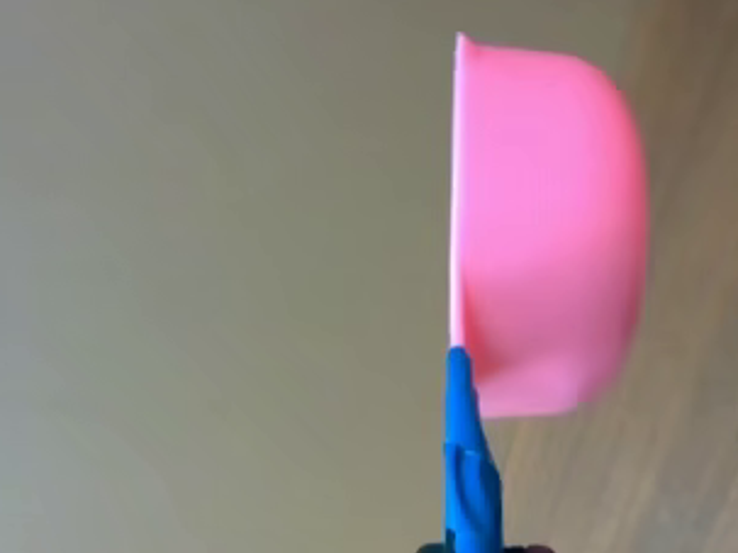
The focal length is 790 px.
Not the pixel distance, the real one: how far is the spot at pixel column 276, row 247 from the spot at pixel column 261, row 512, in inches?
8.3
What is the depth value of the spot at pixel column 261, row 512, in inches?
23.6
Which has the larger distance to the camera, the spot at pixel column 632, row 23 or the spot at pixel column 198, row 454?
spot at pixel column 198, row 454
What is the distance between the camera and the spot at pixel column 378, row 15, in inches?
18.6
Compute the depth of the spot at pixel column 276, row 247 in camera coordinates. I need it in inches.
20.5
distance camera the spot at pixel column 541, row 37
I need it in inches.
19.2
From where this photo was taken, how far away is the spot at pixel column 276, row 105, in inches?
19.1
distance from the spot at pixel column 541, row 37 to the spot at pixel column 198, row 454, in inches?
14.4
